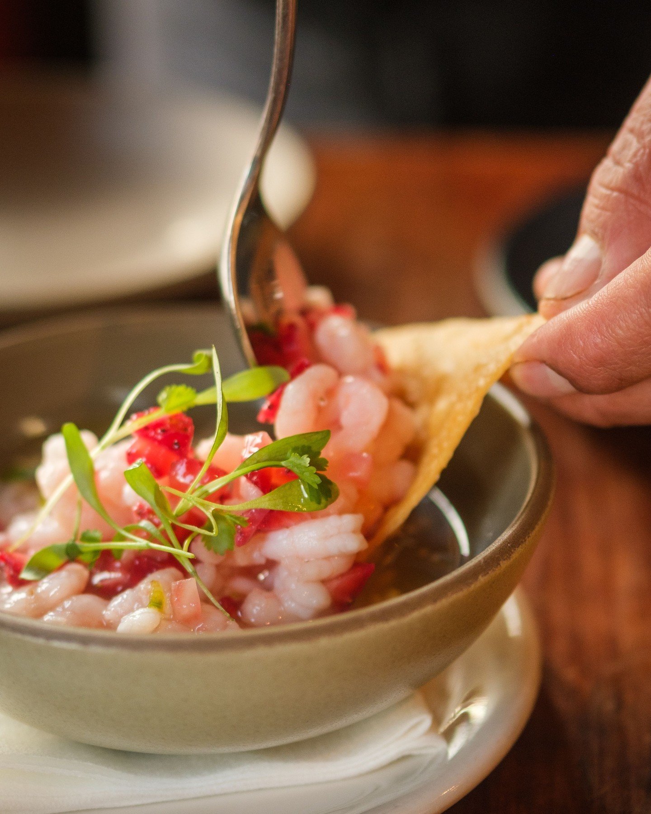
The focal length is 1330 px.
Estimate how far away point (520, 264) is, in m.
0.43
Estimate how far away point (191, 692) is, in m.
0.23
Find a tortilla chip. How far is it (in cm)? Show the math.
Location: (446, 387)
Endpoints: (371, 547), (475, 319)
Apparent span = sqrt((475 - 371)^2 + (547 - 319)^2) = 251 px
Physical span ≈ 5.7 cm
Depth = focal length * physical span / apparent span = 1330 * 5.7 / 251 = 30.2 cm
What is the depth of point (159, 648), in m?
0.22
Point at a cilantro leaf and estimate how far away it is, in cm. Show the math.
Location: (295, 497)
Endpoints: (230, 507), (338, 491)
Apparent span = sqrt((338 - 230)^2 + (507 - 491)^2) = 109 px
Physical span ≈ 2.1 cm
Depth = focal length * physical span / apparent span = 1330 * 2.1 / 109 = 25.6 cm
